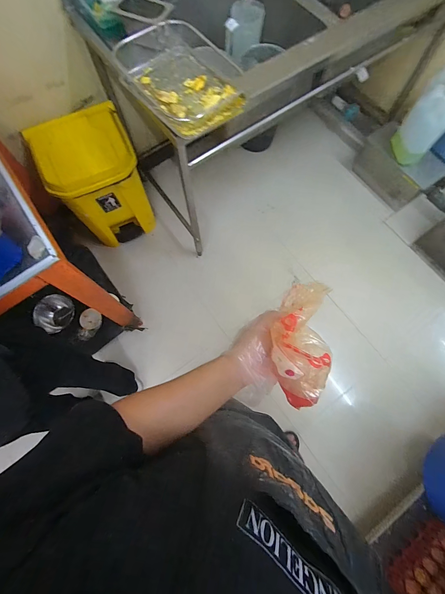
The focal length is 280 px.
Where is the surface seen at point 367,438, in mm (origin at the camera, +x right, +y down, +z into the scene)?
(800, 777, 1521)

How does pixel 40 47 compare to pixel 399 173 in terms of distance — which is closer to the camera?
pixel 40 47

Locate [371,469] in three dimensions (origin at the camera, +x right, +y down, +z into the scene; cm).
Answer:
(80.3, 93.0, 149.4)

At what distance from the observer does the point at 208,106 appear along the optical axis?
82.2 cm

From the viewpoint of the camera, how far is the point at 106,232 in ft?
4.94

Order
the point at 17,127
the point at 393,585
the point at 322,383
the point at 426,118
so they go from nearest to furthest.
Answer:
1. the point at 322,383
2. the point at 393,585
3. the point at 17,127
4. the point at 426,118

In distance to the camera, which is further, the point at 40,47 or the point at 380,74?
the point at 380,74

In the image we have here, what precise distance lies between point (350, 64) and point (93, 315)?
157.3 centimetres

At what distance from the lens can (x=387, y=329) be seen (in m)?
1.80

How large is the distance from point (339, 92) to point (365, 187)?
595mm

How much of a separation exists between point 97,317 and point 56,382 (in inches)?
14.23

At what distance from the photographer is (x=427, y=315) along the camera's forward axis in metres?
1.61

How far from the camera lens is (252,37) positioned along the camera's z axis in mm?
1169

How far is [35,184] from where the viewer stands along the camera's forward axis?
4.399ft

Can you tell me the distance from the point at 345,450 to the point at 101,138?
1.94m

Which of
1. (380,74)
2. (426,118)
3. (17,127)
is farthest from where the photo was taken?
(380,74)

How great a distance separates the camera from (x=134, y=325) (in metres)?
1.47

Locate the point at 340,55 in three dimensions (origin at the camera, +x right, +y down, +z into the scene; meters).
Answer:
(0.452, -0.929, 1.062)

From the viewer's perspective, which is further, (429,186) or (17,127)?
(429,186)

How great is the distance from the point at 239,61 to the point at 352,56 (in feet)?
1.53

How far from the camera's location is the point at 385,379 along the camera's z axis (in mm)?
1475

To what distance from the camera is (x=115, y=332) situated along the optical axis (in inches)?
55.87

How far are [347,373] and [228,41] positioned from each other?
1721 millimetres
